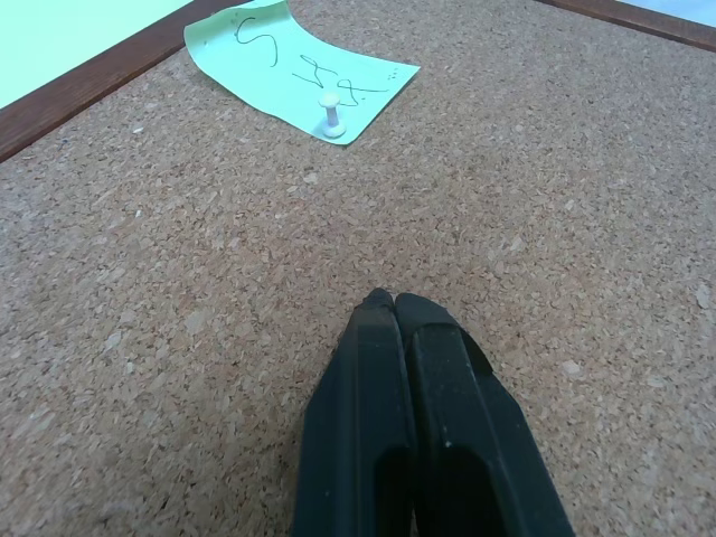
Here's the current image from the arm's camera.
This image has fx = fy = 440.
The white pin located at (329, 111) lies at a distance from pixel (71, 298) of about 9 cm.
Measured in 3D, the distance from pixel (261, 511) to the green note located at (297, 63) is 15 cm.
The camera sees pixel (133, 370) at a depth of 9 cm.
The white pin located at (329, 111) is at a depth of 14 cm.
